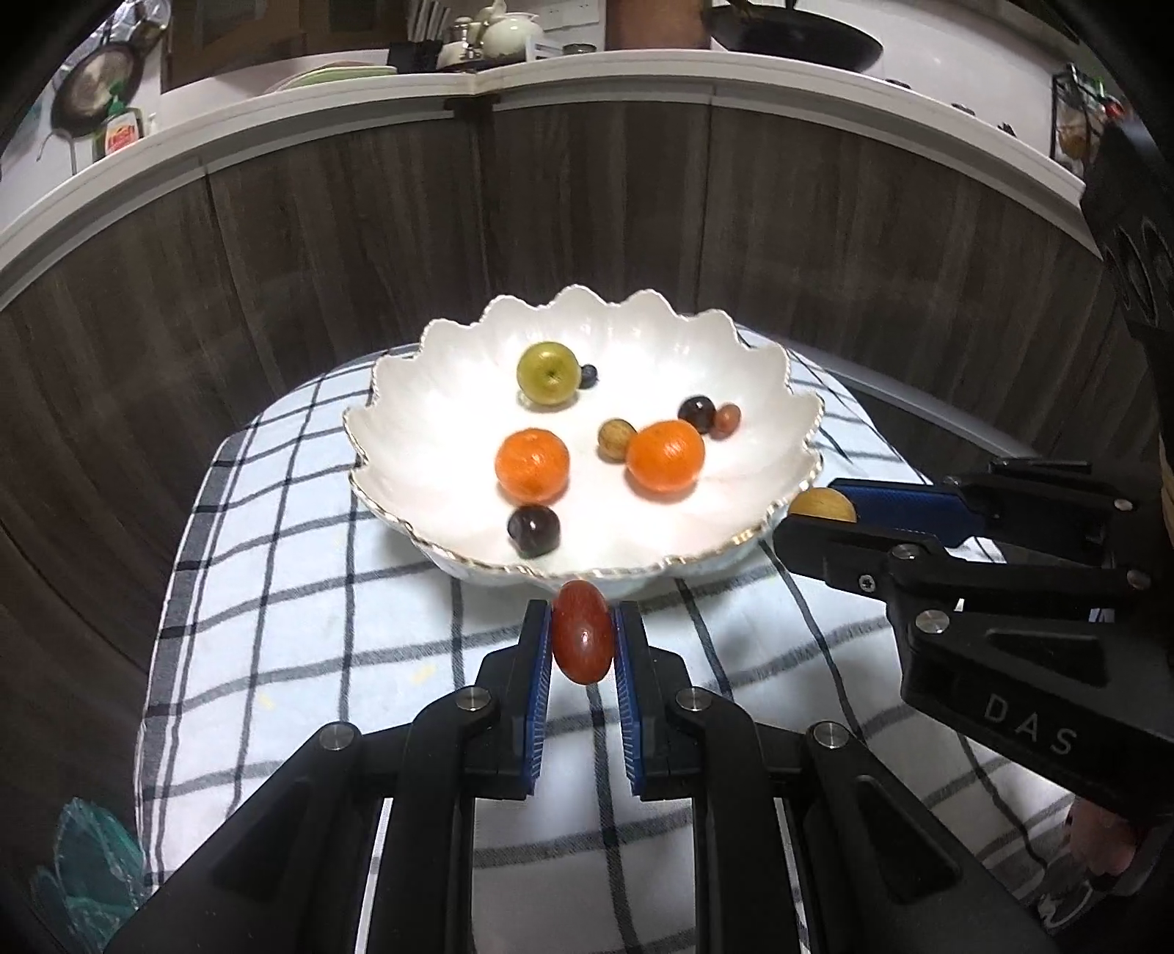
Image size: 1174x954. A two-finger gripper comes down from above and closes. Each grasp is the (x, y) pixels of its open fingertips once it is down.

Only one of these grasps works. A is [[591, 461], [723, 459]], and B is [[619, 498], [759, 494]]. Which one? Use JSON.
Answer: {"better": "A", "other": "slips"}

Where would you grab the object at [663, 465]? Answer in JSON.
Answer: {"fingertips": [[603, 456], [721, 503]]}

